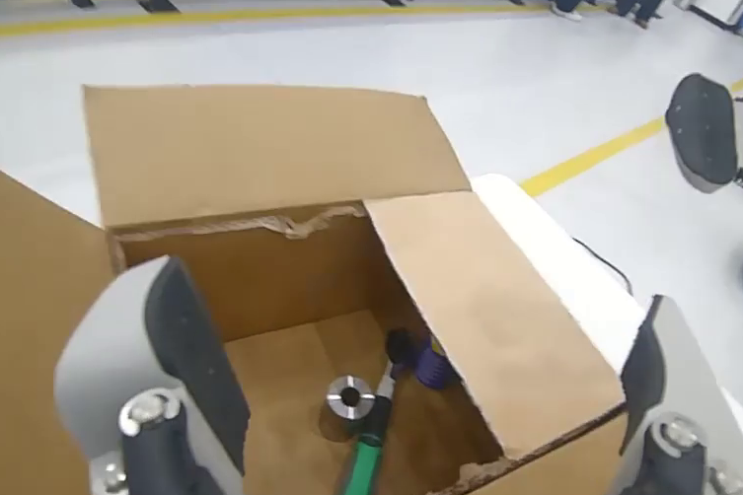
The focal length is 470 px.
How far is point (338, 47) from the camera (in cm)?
233.5
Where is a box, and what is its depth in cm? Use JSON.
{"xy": [324, 220], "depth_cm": 38.2}
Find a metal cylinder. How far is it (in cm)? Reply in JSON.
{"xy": [349, 397], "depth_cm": 40.0}
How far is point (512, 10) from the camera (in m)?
3.58
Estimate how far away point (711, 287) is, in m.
1.87
